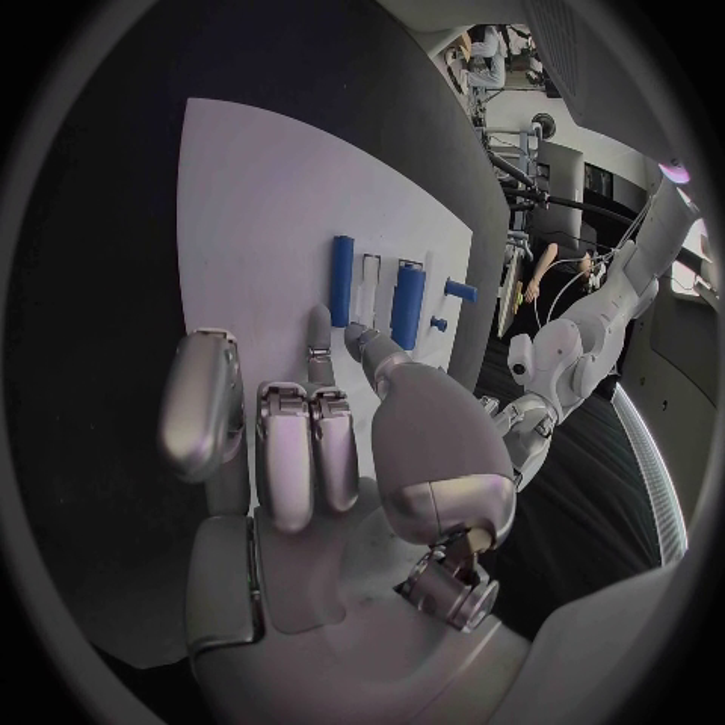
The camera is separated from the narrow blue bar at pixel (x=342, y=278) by 13 centimetres.
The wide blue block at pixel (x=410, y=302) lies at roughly 16 centimetres from the camera.
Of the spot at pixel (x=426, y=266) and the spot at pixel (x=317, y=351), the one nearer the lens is the spot at pixel (x=317, y=351).
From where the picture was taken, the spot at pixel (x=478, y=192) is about 28 centimetres away.
